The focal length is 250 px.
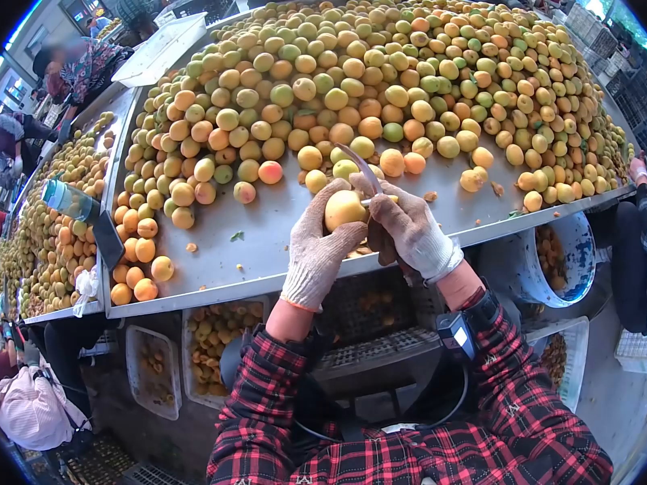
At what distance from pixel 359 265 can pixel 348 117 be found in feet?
1.00

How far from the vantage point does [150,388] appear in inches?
32.33

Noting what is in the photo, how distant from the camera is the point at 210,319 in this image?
2.533 ft

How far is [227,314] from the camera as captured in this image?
0.78 m

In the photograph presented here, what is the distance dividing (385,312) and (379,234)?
54.1cm

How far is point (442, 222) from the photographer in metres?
0.44

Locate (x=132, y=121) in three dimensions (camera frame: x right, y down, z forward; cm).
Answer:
(-64.1, -40.6, 57.4)

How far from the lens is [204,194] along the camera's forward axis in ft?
1.51

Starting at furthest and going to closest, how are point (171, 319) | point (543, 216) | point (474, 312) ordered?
point (171, 319) → point (543, 216) → point (474, 312)

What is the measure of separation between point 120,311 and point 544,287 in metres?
1.00

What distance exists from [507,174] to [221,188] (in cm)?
65.8

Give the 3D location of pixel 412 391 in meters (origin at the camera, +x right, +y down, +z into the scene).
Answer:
(0.289, 0.487, 0.669)

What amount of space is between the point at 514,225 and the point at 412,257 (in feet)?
0.88

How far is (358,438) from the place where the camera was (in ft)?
1.01

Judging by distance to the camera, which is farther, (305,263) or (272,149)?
(272,149)

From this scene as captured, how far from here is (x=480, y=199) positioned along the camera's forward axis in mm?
439

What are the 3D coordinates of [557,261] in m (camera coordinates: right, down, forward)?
(0.757, 0.057, 0.537)

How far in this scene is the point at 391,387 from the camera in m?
0.70

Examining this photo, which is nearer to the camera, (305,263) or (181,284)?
(305,263)

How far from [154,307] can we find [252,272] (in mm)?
225

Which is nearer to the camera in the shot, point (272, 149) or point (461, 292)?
point (461, 292)

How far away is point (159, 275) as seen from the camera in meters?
0.43

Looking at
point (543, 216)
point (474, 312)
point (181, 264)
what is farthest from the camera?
point (181, 264)
